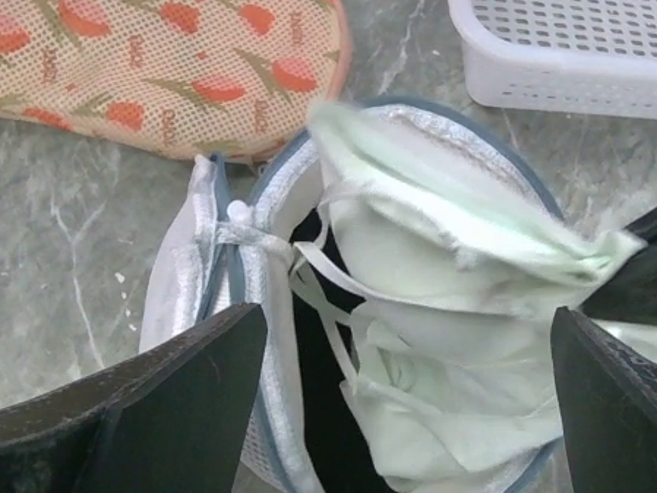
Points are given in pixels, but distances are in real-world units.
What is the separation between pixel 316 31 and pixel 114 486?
354 millimetres

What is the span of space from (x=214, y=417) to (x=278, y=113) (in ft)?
0.94

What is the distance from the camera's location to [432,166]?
0.518ft

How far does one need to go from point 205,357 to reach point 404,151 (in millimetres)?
74

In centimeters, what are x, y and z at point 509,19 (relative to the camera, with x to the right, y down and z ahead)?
(13.8, -17.3, 46.4)

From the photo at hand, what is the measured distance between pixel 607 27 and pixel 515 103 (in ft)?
0.42

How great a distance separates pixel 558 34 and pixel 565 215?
5.94 inches

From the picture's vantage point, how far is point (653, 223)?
0.474ft

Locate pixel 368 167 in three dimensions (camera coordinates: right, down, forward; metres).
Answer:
(0.011, -0.020, 0.162)

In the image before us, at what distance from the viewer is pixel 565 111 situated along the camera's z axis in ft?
1.44

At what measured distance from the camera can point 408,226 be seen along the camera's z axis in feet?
0.52

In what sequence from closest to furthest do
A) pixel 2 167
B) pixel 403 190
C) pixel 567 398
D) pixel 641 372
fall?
pixel 641 372, pixel 567 398, pixel 403 190, pixel 2 167

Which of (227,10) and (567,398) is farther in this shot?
(227,10)

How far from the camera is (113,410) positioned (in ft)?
0.29

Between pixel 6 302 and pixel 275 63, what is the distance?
0.20m

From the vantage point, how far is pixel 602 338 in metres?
0.11

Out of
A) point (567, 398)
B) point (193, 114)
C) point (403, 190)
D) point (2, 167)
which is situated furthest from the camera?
point (2, 167)

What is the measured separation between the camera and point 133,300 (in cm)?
38.0

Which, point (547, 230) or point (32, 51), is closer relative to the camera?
point (547, 230)

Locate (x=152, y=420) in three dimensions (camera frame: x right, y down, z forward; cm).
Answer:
(-2.5, 2.6, 9.8)

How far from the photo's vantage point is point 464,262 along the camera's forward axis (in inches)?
6.07

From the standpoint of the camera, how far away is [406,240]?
0.17m

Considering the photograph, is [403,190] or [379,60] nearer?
[403,190]
